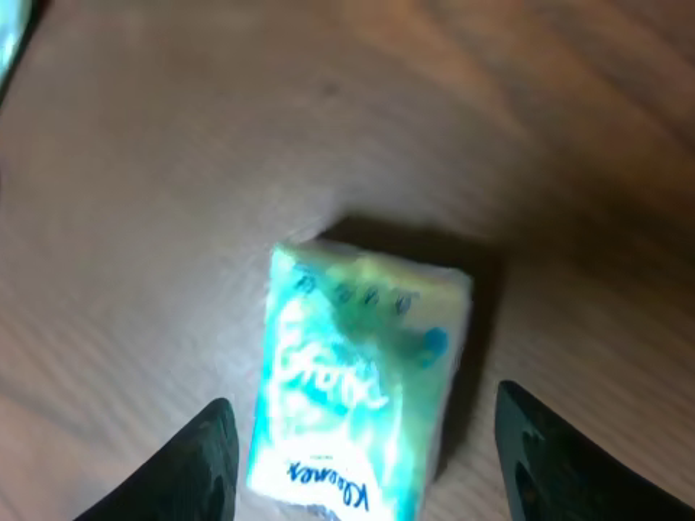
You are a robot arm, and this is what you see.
Of the two, point (414, 498) and point (2, 220), the one nearest the camera is point (414, 498).
The estimated depth of point (675, 472) from the camera is 124 millimeters.
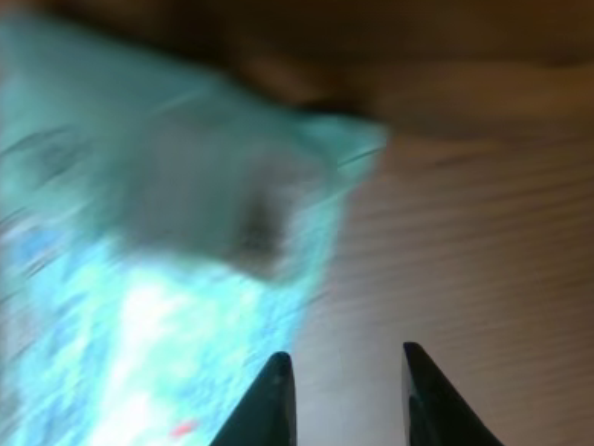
Of the two, point (142, 147) and point (29, 384), the one nearest the camera is point (142, 147).
The estimated depth of point (327, 26) from the camera is 119 millimeters.
